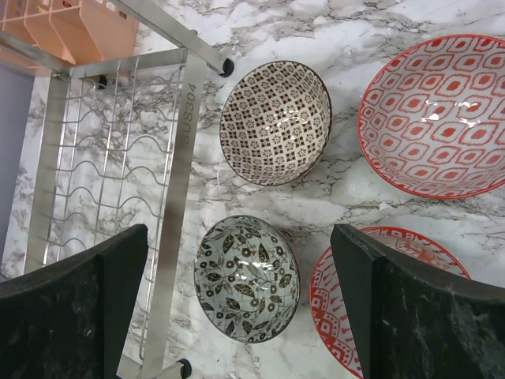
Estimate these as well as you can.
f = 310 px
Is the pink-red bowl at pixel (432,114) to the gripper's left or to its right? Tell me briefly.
Easy: right.
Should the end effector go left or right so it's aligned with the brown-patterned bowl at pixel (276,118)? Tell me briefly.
Right!
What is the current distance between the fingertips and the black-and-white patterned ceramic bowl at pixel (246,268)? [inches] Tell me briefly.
Looks like 8.1 in.
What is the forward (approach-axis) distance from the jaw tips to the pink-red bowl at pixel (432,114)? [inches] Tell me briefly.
5.3 in from the fingertips.
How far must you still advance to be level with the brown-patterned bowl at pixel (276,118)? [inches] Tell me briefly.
Close to 7.6 in.
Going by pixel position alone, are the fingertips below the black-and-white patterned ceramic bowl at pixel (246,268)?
No.
